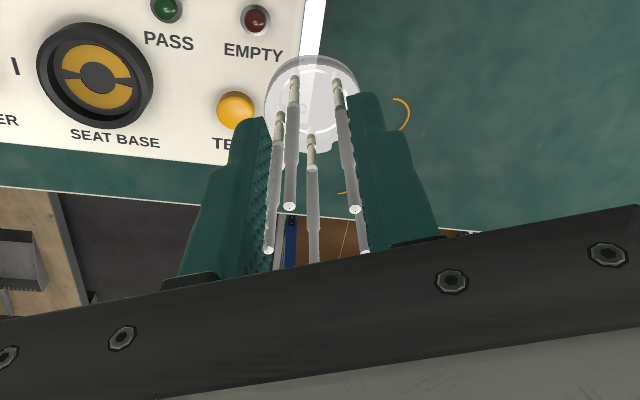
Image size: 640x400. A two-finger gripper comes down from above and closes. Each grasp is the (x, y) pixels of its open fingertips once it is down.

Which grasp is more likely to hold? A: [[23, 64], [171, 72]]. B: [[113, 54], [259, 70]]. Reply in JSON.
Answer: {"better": "A", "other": "finger_hits_object"}

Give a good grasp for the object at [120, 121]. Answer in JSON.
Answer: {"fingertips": [[30, 17], [159, 126]]}

